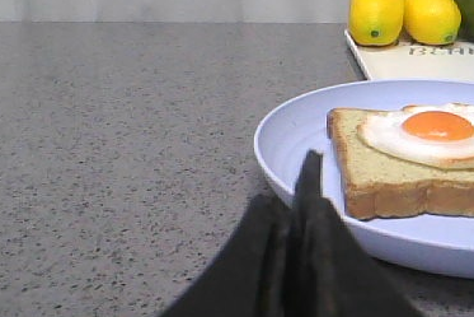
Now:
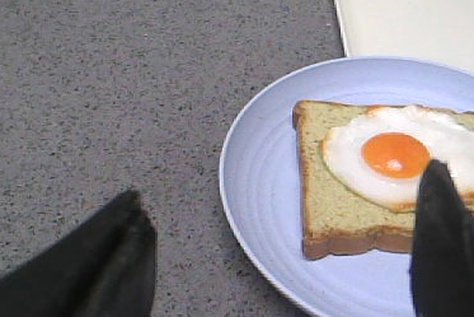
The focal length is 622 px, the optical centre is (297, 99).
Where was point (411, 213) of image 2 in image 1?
[461, 169]
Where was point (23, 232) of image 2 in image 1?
[44, 212]
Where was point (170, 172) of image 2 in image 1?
[202, 172]
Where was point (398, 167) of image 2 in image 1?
[442, 133]
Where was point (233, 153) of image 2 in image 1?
[266, 143]
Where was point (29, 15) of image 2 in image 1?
[67, 83]
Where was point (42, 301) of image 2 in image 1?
on the gripper
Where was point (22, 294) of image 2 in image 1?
on the gripper
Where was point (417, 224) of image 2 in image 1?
on the gripper
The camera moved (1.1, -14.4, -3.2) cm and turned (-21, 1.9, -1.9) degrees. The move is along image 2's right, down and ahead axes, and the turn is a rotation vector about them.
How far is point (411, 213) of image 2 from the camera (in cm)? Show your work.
Same point in image 1: (461, 169)
Lens distortion: small
Without the rotation = (461, 169) rotated by (21, -1.9, 1.9) degrees = (444, -57)
Disparity in y = -57 - 213 = -270 px
Pixels from centre = -57 - 99 = -156 px
Depth = (focal length * move down - pixels from centre * move ahead) / disparity = (622 * (-14.4) - (-156) * (-3.2)) / (-270) = (-8956.8 - 499.2) / (-270) = -9456 / (-270) = 35.0 cm
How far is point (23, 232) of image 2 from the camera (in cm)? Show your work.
Same point in image 1: (44, 212)
Lens distortion: small
Without the rotation = (44, 212) rotated by (21, -1.9, 1.9) degrees = (19, -28)
Disparity in y = -28 - 232 = -260 px
Pixels from centre = -28 - 99 = -127 px
Depth = (focal length * move down - pixels from centre * move ahead) / disparity = (622 * (-14.4) - (-127) * (-3.2)) / (-260) = (-8956.8 - 406.4) / (-260) = -9363.2 / (-260) = 36.0 cm
